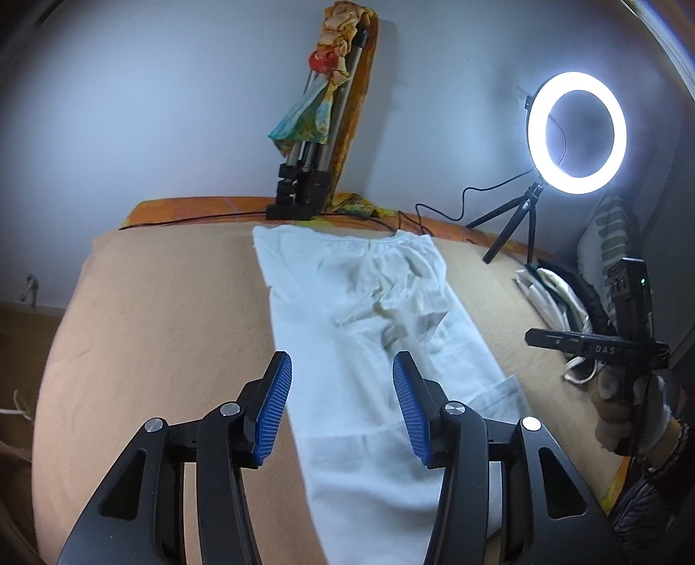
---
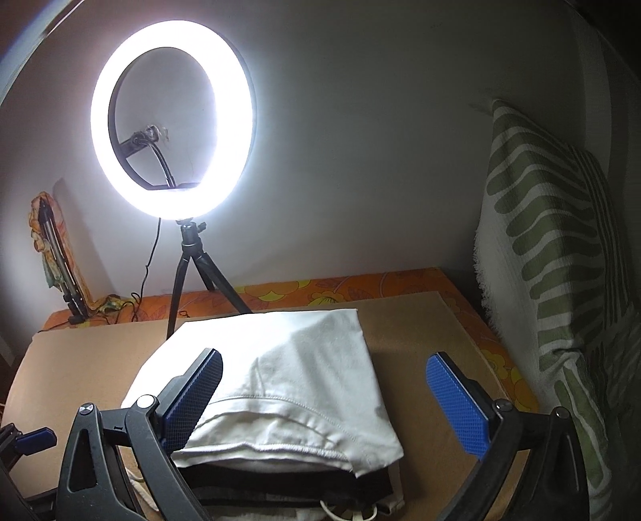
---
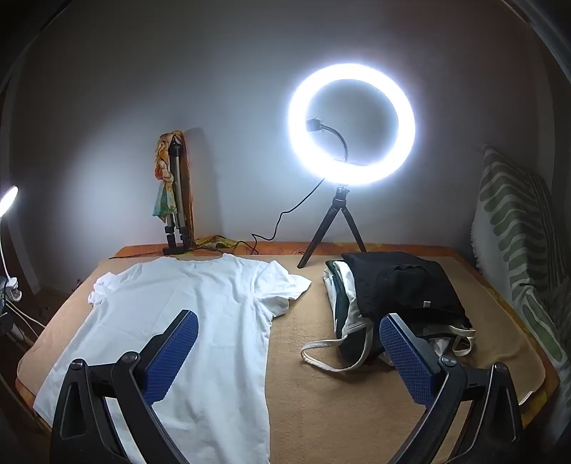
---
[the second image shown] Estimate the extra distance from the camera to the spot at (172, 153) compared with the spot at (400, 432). About 2.5 in further away.
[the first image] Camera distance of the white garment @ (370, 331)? It's about 9.4 in away.
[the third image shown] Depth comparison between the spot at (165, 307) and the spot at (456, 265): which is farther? That's the spot at (456, 265).
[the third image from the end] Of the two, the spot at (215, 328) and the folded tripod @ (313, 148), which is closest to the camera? The spot at (215, 328) sits closer.
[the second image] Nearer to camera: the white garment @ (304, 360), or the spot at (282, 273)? That would be the white garment @ (304, 360).
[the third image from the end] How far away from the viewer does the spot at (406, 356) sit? Roughly 4.3 in from the viewpoint.
